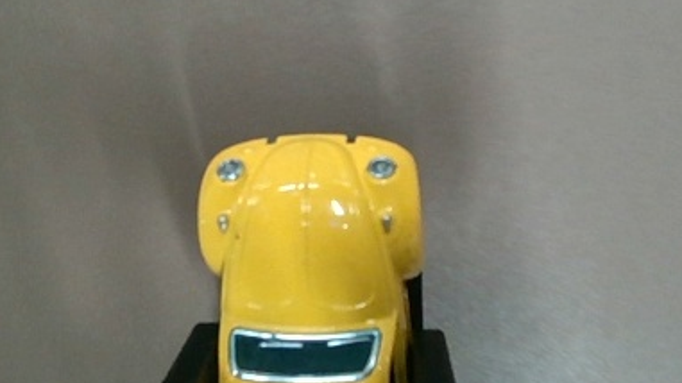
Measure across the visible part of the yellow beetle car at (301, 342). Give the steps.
Real span ~ 3.9 cm
Edge pixels: (219, 342), (410, 342)
Span in pixels = 410 - 219 = 191 px
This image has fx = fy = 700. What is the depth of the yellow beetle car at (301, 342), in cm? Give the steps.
Distance = focal length * real span / span in pixels = 700 * 3.9 / 191 = 14.3 cm
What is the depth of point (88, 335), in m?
0.192
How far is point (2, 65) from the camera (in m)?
0.176
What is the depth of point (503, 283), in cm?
18.4
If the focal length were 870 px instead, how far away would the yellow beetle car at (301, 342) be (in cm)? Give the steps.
Distance = focal length * real span / span in pixels = 870 * 3.9 / 191 = 17.8 cm
